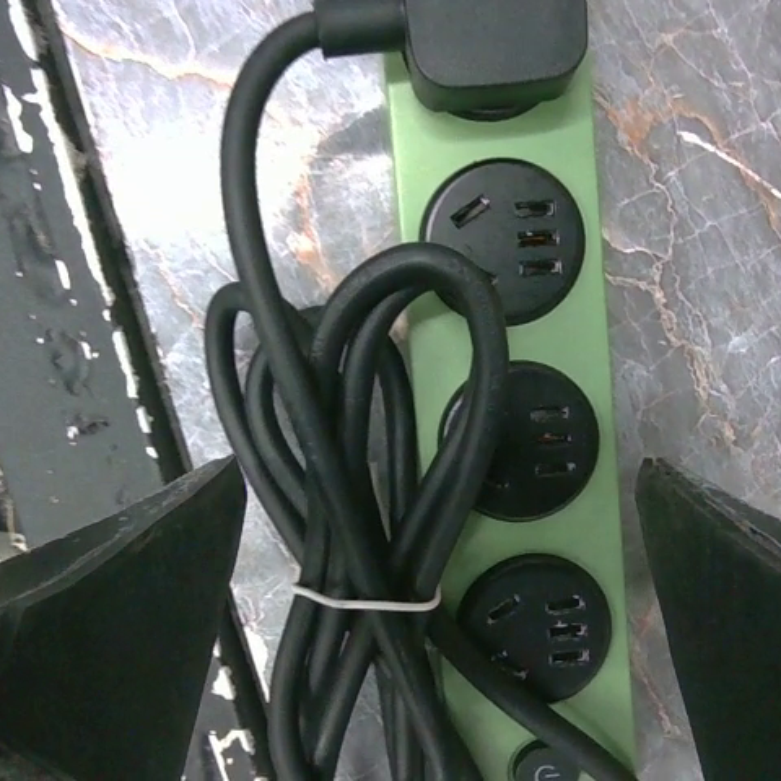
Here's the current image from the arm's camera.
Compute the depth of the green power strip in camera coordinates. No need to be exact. I'd estimate 154 mm.
